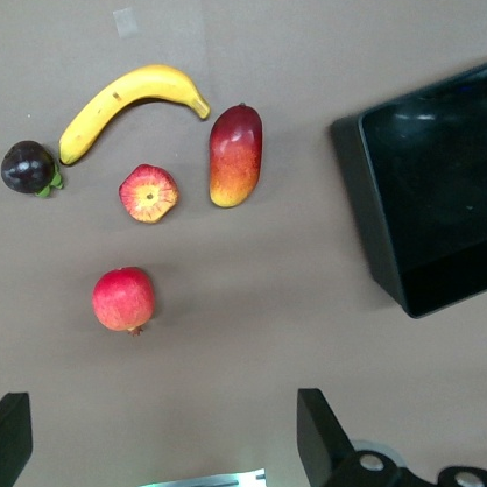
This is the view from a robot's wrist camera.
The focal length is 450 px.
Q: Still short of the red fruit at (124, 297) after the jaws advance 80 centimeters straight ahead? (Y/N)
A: N
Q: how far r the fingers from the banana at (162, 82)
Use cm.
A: 42.2 centimeters
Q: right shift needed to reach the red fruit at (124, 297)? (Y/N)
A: N
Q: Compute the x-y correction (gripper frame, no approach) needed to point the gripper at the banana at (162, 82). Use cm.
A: left: 2.8 centimeters / up: 20.0 centimeters
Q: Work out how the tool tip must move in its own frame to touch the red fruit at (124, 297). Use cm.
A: left: 7.7 centimeters / down: 5.2 centimeters / forward: 37.6 centimeters
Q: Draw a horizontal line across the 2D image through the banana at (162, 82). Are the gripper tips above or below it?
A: below
